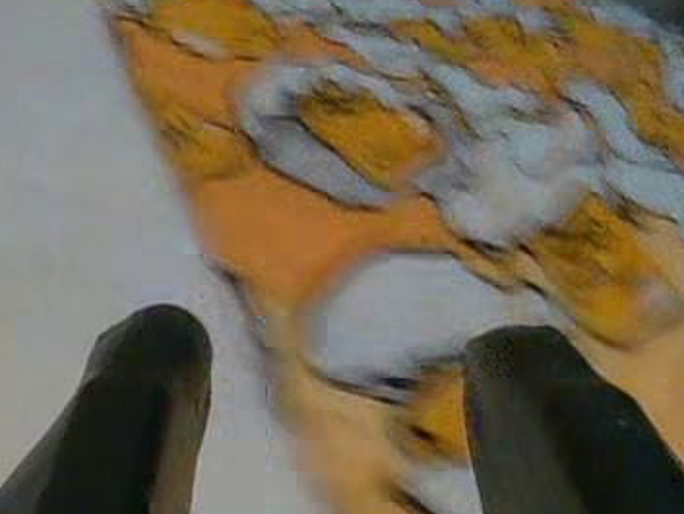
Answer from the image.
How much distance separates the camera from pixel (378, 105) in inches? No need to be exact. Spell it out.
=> twenty-three inches
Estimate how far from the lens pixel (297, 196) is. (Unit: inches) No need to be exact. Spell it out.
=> eighteen inches
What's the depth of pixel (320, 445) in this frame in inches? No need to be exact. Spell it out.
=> twelve inches
